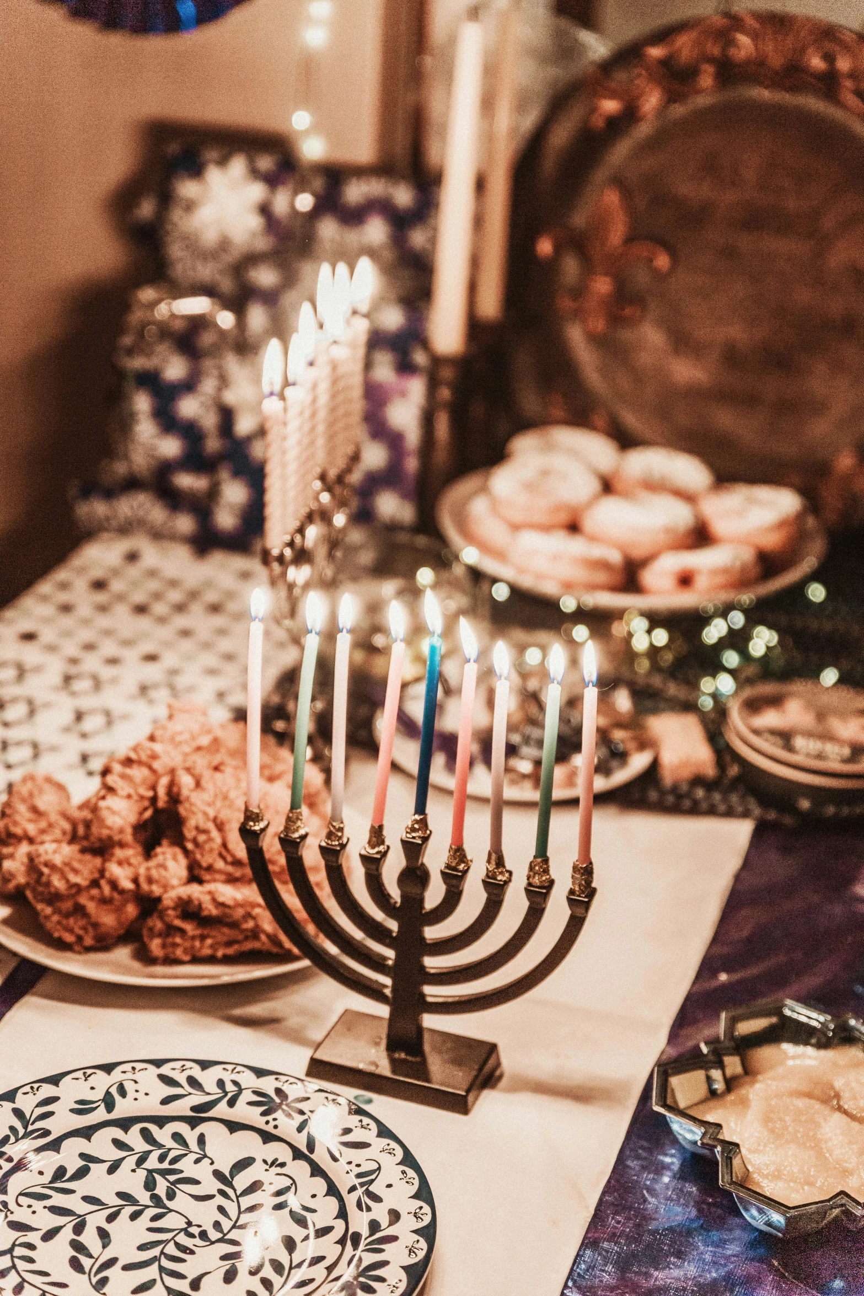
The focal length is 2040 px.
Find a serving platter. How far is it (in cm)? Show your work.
Position in the image: (614, 600)
Opposite edges: (447, 542), (801, 580)
Apparent span = sqrt((801 - 447)^2 + (580 - 542)^2) = 356 px
Physical span ≈ 24.7 cm
Depth = focal length * physical span / apparent span = 2040 * 24.7 / 356 = 141.5 cm
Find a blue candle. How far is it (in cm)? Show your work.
Position in the image: (428, 704)
Opposite edges: (423, 813), (430, 590)
Apparent span = sqrt((430 - 423)^2 + (813 - 590)^2) = 223 px
Physical span ≈ 10.8 cm
Depth = focal length * physical span / apparent span = 2040 * 10.8 / 223 = 98.8 cm
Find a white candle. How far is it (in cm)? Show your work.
Position in the image: (457, 200)
Opposite edges: (444, 353), (470, 21)
Apparent span = sqrt((470 - 444)^2 + (353 - 21)^2) = 333 px
Physical span ≈ 24.7 cm
Depth = focal length * physical span / apparent span = 2040 * 24.7 / 333 = 151.3 cm
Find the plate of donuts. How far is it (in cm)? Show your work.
Position in the image: (626, 526)
Opposite edges: (439, 503), (824, 550)
Apparent span = sqrt((824 - 439)^2 + (550 - 503)^2) = 388 px
Physical span ≈ 27.5 cm
Depth = focal length * physical span / apparent span = 2040 * 27.5 / 388 = 144.6 cm
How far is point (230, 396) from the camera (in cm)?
157.2
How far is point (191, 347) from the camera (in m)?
1.608
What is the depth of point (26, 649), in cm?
143.6
